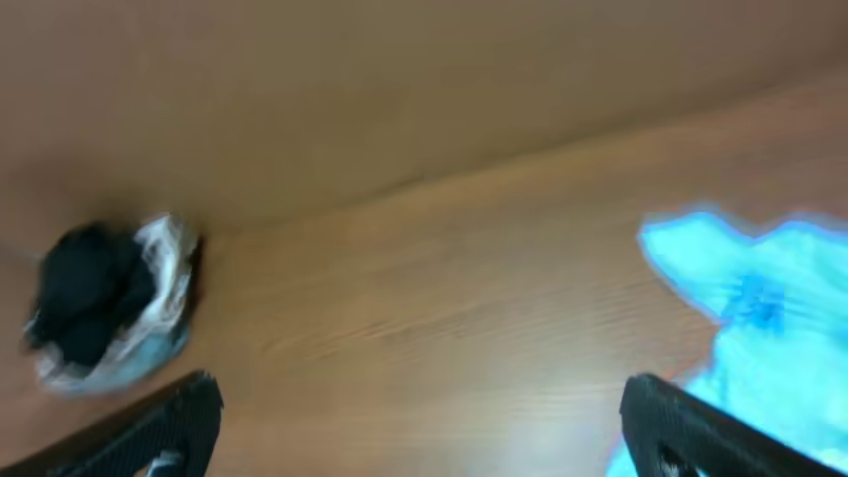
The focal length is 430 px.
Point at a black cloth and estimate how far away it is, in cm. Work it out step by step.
Location: (96, 277)
Edge pixels: (62, 353), (120, 232)
Span in pixels = √((120 - 62)² + (353 - 232)²) = 134 px
True span ≈ 21.7 cm
Depth = focal length · true span / span in pixels = 430 · 21.7 / 134 = 69.6 cm
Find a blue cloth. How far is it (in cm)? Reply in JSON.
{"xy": [763, 282], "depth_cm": 48.2}
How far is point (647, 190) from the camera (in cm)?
61.0
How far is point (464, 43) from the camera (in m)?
0.551
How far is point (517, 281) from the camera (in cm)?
60.0
